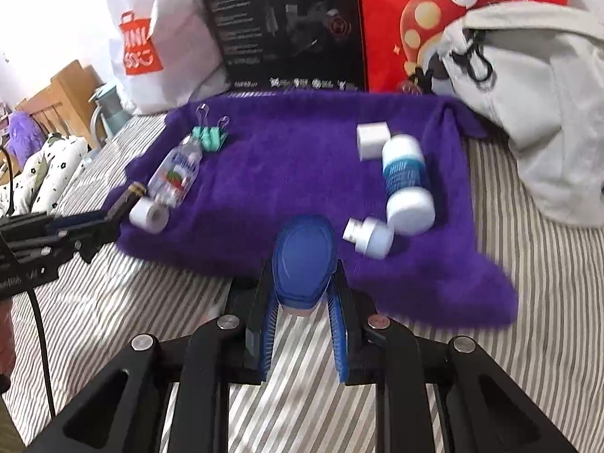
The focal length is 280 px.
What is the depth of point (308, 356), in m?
0.165
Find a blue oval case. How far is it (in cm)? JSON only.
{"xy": [303, 257], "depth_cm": 10.1}
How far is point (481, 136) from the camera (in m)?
0.248
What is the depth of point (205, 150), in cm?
32.2
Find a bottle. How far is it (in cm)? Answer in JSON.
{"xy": [174, 177], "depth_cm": 26.4}
